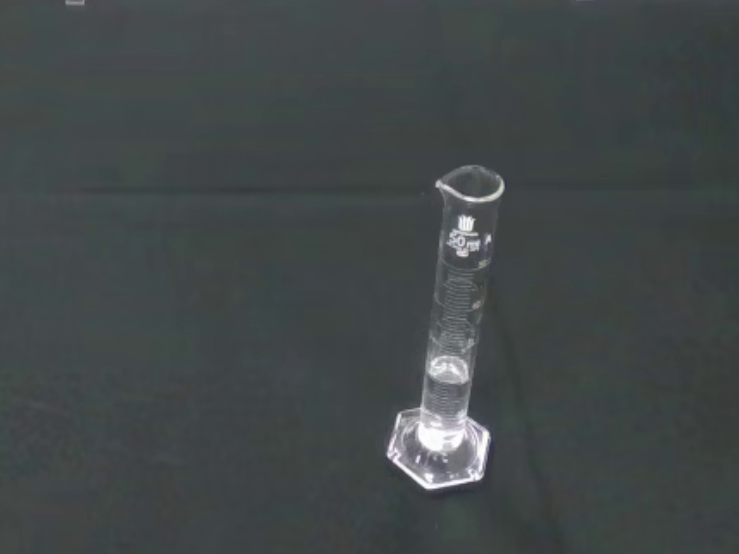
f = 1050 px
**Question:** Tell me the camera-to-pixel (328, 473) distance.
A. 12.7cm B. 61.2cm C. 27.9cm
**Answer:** B

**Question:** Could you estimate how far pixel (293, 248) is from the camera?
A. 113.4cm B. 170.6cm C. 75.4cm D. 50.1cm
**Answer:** C

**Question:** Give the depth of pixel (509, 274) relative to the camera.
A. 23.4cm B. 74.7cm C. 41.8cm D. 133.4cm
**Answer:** B

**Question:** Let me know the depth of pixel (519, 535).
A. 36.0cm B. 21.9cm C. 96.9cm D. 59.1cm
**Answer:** D

